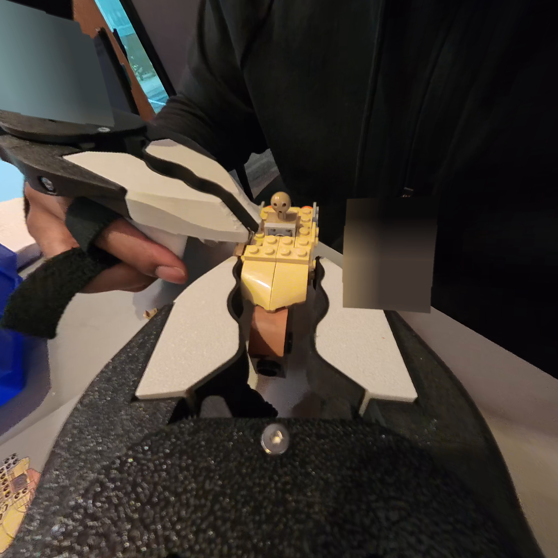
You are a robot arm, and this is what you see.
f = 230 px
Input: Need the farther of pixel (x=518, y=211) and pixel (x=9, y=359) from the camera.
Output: pixel (x=9, y=359)
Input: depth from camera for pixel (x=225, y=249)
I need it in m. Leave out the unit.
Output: 0.262
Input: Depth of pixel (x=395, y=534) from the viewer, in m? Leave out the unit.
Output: 0.038
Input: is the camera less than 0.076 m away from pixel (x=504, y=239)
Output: No.
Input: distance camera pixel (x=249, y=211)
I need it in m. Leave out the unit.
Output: 0.123
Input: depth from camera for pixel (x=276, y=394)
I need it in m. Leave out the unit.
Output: 0.159
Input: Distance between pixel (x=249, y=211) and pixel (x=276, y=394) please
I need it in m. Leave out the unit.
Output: 0.121
